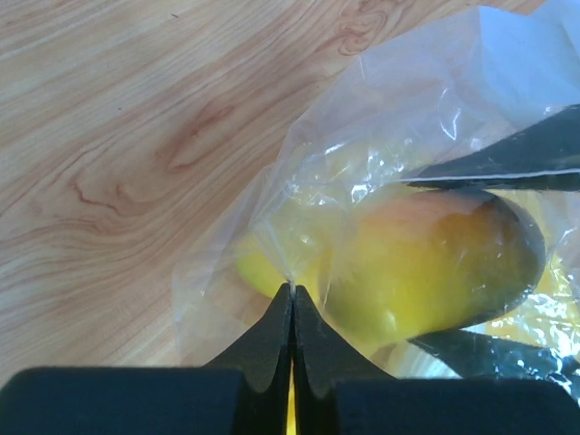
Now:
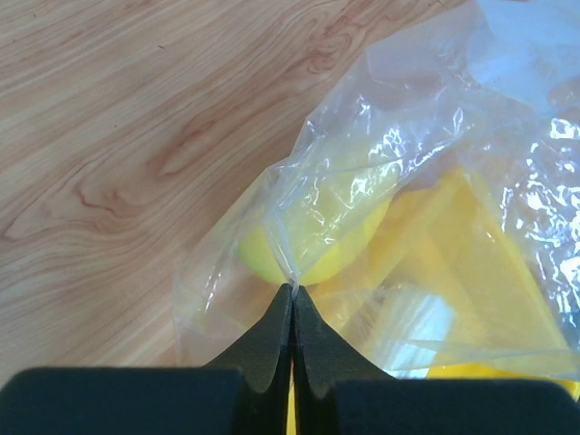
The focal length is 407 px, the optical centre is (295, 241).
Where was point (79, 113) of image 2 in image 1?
[77, 92]
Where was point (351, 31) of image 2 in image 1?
[387, 8]
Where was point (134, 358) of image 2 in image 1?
hidden
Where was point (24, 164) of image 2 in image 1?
[10, 151]
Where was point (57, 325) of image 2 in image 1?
[49, 341]
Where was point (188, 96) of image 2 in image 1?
[204, 75]
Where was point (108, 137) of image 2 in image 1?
[111, 121]
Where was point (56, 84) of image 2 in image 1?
[49, 55]
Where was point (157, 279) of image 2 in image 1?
[164, 288]
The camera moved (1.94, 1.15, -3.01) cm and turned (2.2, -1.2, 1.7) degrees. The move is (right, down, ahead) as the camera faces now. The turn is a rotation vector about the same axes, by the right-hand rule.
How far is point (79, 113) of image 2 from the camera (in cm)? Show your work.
Match in image 1: (77, 92)
Lens distortion: small
With the camera's turn undone = (77, 92) rotated by (-2.2, 1.2, -1.7) degrees = (87, 117)
Shift in x = 87 - 79 = 8 px, too small to triangulate
Depth by eye ≈ 21.4 cm
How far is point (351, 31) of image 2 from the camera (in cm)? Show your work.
Match in image 1: (387, 8)
Lens distortion: small
With the camera's turn undone = (387, 8) rotated by (-2.2, 1.2, -1.7) degrees = (387, 25)
Shift in x = 387 - 351 = 36 px
Pixels from centre = 387 - 295 = 92 px
Depth = (focal length · move right - pixels from centre · move ahead) / shift = (407 · 1.94 - 92 · (-3.01)) / 36 = (789.58 - (-276.92)) / 36 = 1066.5 / 36 = 29.6 cm
